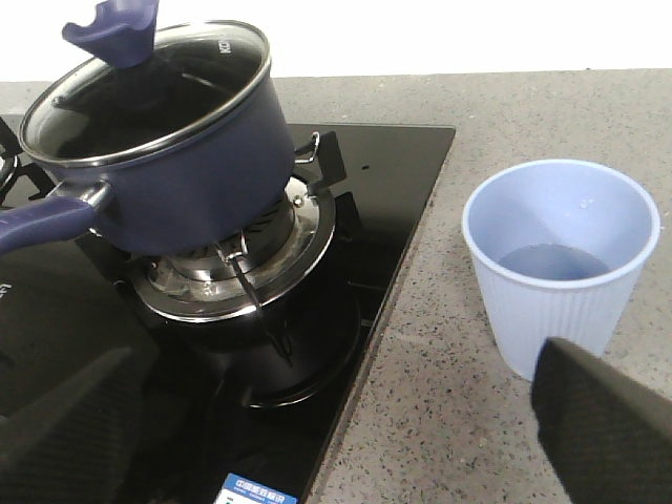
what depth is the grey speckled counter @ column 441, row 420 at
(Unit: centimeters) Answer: Close to 29.3 cm.
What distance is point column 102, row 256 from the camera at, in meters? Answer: Maybe 0.471 m.
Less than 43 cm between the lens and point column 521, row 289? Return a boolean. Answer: true
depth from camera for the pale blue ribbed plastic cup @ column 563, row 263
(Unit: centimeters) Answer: I'd say 28.8 cm.
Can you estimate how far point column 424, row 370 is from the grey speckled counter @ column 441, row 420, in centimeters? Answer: I get 3.3 cm.
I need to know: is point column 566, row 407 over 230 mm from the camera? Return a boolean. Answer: false
